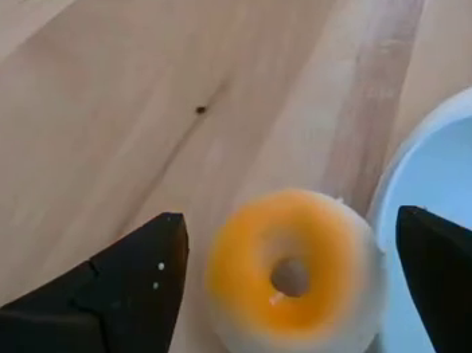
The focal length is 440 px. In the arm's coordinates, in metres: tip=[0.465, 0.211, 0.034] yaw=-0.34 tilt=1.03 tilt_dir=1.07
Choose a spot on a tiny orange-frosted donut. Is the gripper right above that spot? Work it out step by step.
Tiny orange-frosted donut: at (289, 278)
Spot straight below the gripper: (293, 222)
Offset right in the image: about 0.001 m
Offset up in the image: about -0.011 m
Image right, in the arm's axes = (cos(yaw), sin(yaw)) = (cos(-0.34), sin(-0.34)) = (0.943, -0.333)
Image up, in the arm's axes = (-sin(yaw), cos(yaw)) = (0.333, 0.943)
Move = offset right * image right + offset up * image up = 0.001 * (0.943, -0.333) + (-0.011) * (0.333, 0.943) = (-0.003, -0.011) m
Goal = tip + move = (0.465, 0.211) + (-0.003, -0.011) = (0.462, 0.200) m
Length of the move = sqrt((-0.003)^2 + (-0.011)^2) = 0.011 m
Lined up (within 0.02 m)? 0.011 < 0.02, so yes
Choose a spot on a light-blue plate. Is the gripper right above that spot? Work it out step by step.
Light-blue plate: at (426, 173)
Spot straight below the gripper: (293, 222)
Offset right in the image: about 0.055 m
Offset up in the image: about 0.032 m
Image right, in the arm's axes = (cos(yaw), sin(yaw)) = (cos(-0.34), sin(-0.34)) = (0.943, -0.333)
Image up, in the arm's axes = (-sin(yaw), cos(yaw)) = (0.333, 0.943)
Move = offset right * image right + offset up * image up = 0.055 * (0.943, -0.333) + 0.032 * (0.333, 0.943) = (0.063, 0.012) m
Goal = tip + move = (0.465, 0.211) + (0.063, 0.012) = (0.528, 0.223) m
Length of the move = sqrt(0.063^2 + 0.012^2) = 0.064 m
Lined up (within 0.02 m)? 0.064 >= 0.02, so no
